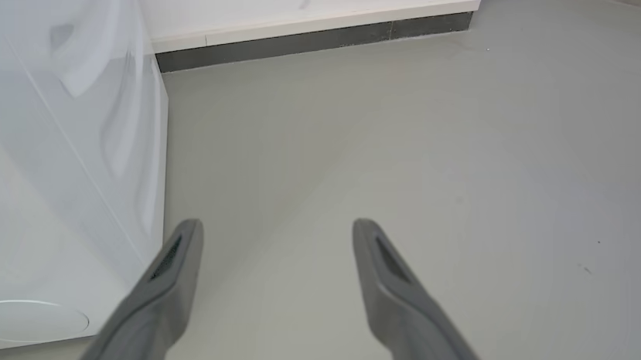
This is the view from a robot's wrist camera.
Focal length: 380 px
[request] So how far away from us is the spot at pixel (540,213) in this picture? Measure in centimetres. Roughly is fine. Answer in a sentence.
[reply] In camera coordinates, the spot at pixel (540,213) has a depth of 58 centimetres.
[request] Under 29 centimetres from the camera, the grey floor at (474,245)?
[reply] No
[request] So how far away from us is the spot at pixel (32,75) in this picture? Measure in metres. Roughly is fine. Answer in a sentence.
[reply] In camera coordinates, the spot at pixel (32,75) has a depth of 0.23 metres.
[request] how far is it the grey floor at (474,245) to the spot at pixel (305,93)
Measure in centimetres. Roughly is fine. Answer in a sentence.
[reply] The straight-line distance between the grey floor at (474,245) and the spot at pixel (305,93) is 42 centimetres.
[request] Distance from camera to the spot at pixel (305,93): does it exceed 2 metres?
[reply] No
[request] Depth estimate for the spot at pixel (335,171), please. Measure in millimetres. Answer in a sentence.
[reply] From the viewpoint of this photo, the spot at pixel (335,171) is 628 millimetres away.
